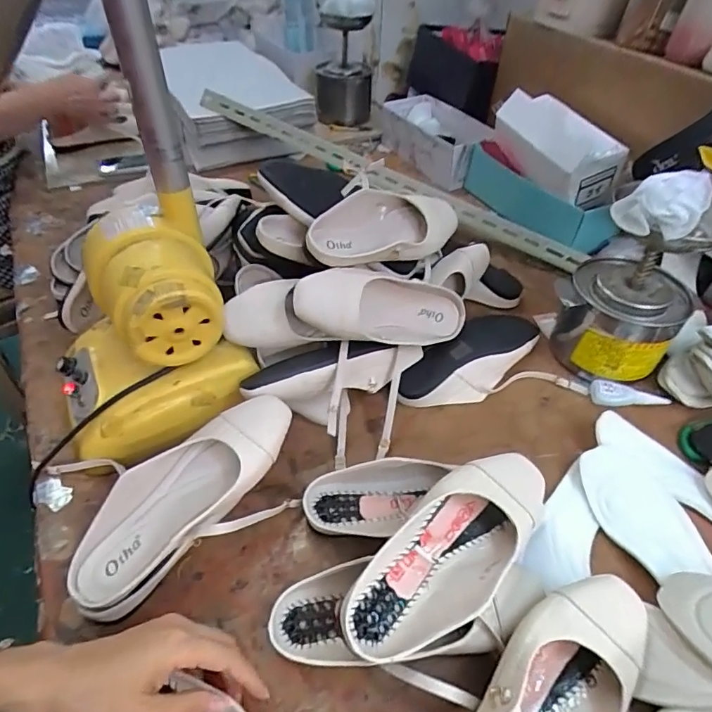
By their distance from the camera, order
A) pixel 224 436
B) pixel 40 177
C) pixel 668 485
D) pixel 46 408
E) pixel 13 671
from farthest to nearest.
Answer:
1. pixel 40 177
2. pixel 46 408
3. pixel 668 485
4. pixel 224 436
5. pixel 13 671

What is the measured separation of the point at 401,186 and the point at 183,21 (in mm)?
1453

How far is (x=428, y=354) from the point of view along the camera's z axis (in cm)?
60.0

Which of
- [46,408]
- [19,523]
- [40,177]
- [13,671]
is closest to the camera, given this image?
[13,671]

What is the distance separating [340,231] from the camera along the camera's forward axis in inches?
21.90

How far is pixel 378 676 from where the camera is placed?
1.285ft

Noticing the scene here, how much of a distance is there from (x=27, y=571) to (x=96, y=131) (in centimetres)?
102.6

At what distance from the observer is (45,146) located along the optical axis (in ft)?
3.418

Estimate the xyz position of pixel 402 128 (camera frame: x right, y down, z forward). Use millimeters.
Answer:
(103, -500, 1044)

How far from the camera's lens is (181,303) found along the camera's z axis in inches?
17.70

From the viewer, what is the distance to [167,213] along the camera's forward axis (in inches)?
20.41

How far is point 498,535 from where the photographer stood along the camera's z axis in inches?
17.14

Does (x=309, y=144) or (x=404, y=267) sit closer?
(x=404, y=267)

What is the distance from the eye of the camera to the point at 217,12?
1536mm

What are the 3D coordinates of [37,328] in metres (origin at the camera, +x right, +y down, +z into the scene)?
(-0.450, -0.038, 0.673)

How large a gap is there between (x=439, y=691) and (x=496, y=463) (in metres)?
0.196

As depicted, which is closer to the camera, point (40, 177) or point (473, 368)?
point (473, 368)

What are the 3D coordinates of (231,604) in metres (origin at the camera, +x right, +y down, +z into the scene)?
(-0.112, 0.225, 0.430)

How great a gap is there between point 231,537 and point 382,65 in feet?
3.875

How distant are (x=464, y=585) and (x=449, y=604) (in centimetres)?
2.3

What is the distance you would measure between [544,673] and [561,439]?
0.260 metres

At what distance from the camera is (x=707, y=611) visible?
0.385 metres
